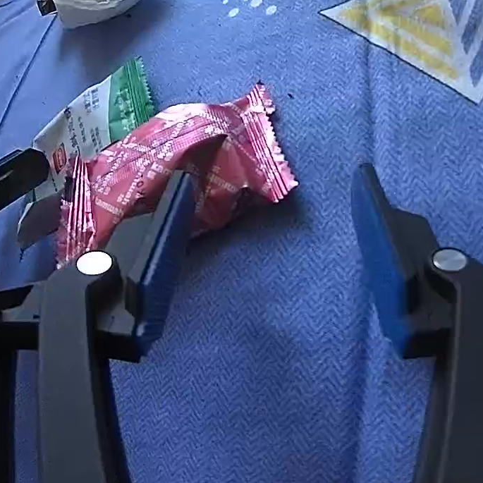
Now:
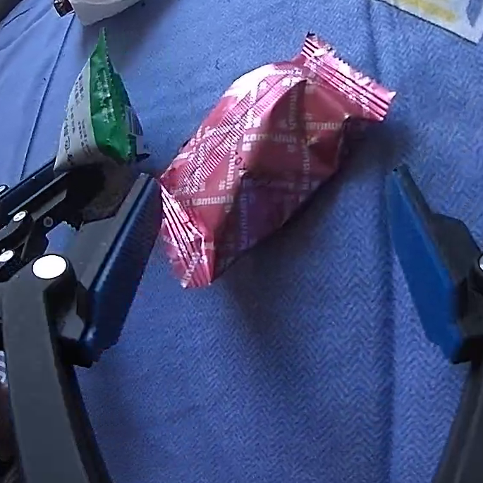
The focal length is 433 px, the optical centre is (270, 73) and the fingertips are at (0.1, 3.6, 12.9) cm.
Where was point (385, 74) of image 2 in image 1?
[378, 124]
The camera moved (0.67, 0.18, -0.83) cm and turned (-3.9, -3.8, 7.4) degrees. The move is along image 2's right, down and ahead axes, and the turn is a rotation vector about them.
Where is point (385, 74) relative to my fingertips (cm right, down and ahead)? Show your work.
In image 1: (378, 124)
Lens distortion: small
Without the rotation = (378, 124) rotated by (3.9, 3.8, -7.4) degrees = (412, 79)
Disparity in x = 412 - 385 = 27 px
Pixels from centre = 412 - 270 = 142 px
Depth = (focal length · move right - pixels from centre · move ahead) / disparity = (433 · 0.67 - 142 · (-0.83)) / 27 = (290.11 - (-117.86)) / 27 = 407.97 / 27 = 15.1 cm
Right of the camera = (x - centre x) · depth / focal length = (385 - 270) · 15.1 / 433 = 4.0 cm
Down from the camera = (y - centre y) · depth / focal length = (74 - 73) · 15.1 / 433 = 0.0 cm
From the fingertips = (right, down, depth) - fingertips = (4.0, 0.0, 15.1) - (0.1, 3.6, 12.9) = (3.9, -3.6, 2.2) cm
Between the fingers? no
